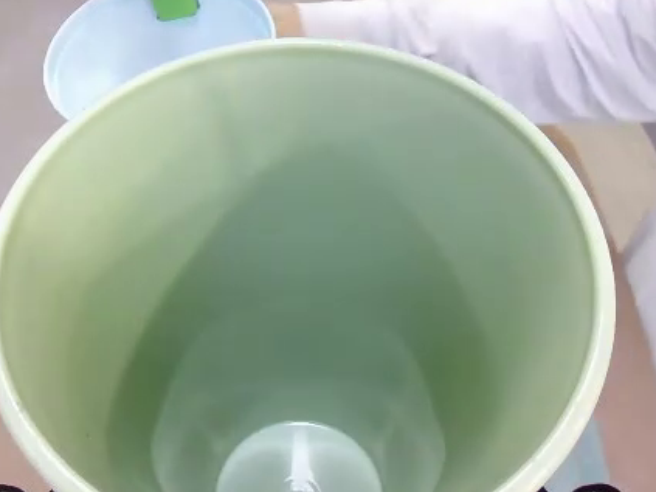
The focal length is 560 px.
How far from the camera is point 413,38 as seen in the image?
0.424m

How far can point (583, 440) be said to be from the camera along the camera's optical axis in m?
0.412

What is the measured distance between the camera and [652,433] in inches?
16.37

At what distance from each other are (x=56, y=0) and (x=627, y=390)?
2707 millimetres

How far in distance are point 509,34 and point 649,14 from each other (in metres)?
0.119

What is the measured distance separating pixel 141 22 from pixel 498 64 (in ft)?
0.938

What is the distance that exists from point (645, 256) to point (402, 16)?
317mm

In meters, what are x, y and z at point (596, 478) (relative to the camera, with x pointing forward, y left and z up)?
(0.392, -0.218, -0.185)

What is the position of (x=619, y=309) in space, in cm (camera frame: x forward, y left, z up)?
(48.8, -28.0, -6.0)

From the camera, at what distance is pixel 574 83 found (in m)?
0.421

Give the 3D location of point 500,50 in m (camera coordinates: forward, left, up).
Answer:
(0.419, -0.139, 0.156)

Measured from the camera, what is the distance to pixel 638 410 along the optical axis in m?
0.429

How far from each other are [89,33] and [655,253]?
1.593 feet

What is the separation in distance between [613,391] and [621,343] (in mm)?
51

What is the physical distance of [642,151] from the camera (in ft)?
6.217

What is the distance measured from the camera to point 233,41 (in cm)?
26.4

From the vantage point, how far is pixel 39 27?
7.034 ft

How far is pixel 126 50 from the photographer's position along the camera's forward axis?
0.860 feet
